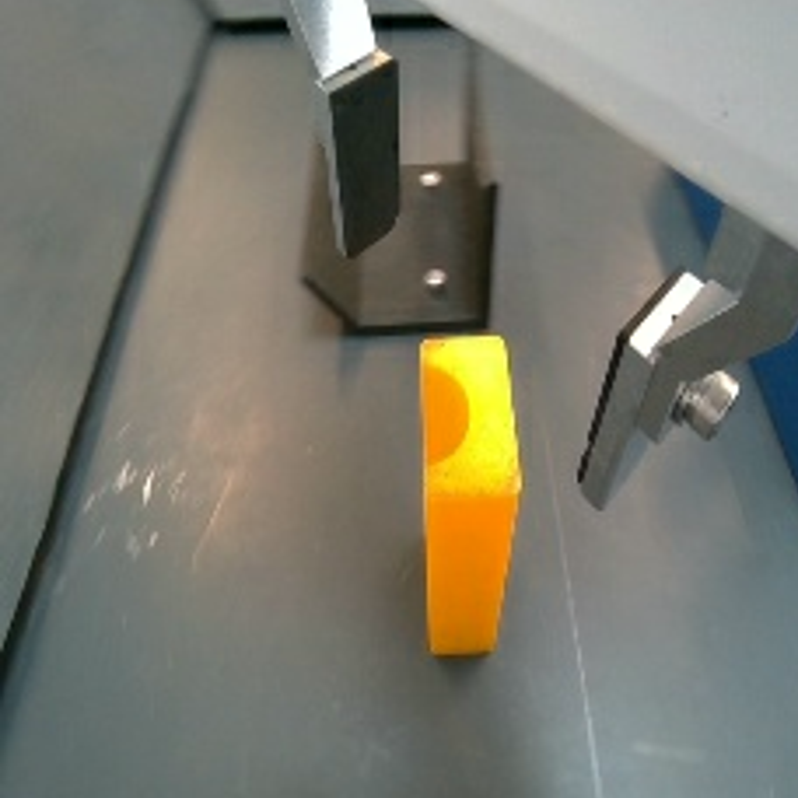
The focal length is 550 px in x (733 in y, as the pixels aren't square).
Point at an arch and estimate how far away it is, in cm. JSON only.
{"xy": [467, 491], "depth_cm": 16.1}
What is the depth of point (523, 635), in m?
0.25
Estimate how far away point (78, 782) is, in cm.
22.0
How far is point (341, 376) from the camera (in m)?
0.31
